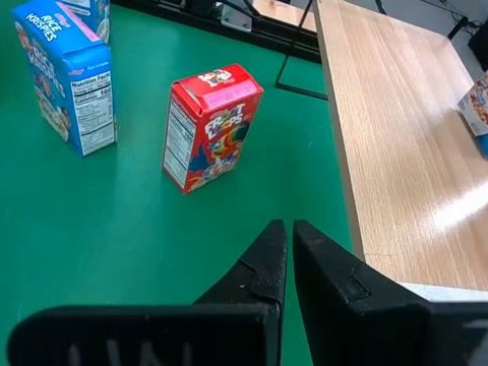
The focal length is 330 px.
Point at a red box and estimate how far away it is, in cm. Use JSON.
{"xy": [216, 97], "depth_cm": 27.0}
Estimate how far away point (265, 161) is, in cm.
41.3
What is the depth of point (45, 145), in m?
0.334
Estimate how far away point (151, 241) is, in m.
0.312
